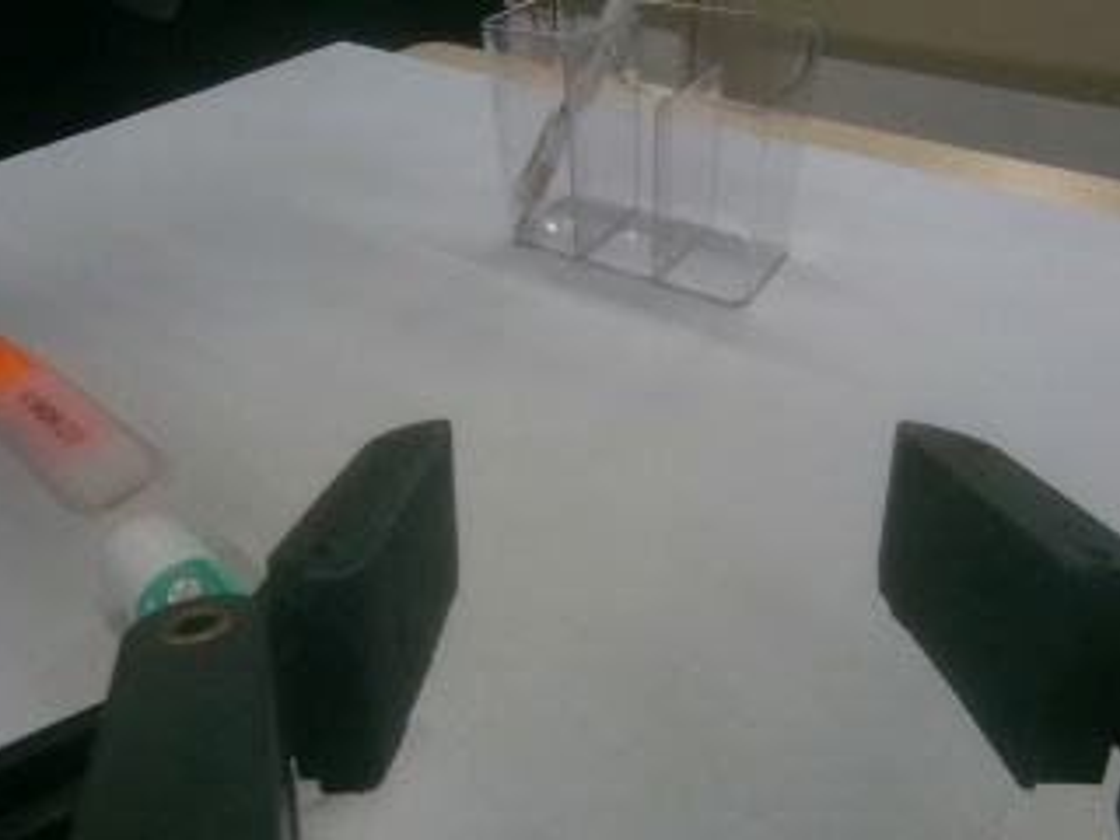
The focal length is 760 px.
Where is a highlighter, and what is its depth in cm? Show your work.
Position in the image: (89, 460)
Endpoints: (18, 452), (74, 390)
Size in pixels = sqrt((74 - 18)^2 + (452 - 390)^2) = 84 px
True size ≈ 2.8 cm
Depth = focal length * true size / size in pixels = 760 * 2.8 / 84 = 25.3 cm
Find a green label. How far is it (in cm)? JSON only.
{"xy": [190, 579], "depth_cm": 20.2}
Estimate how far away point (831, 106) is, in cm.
225.4
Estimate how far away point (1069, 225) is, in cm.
37.9
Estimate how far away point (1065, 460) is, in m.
0.261
